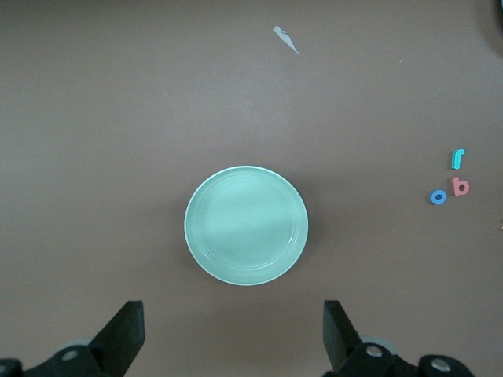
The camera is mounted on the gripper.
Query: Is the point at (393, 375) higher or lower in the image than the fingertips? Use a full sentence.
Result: The point at (393, 375) is lower in the image.
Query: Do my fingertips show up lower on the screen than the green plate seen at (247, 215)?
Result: Yes.
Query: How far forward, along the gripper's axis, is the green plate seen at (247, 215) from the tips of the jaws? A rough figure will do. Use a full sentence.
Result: Looking down the gripper's axis, the fingertips are behind the green plate seen at (247, 215) by 13 inches.
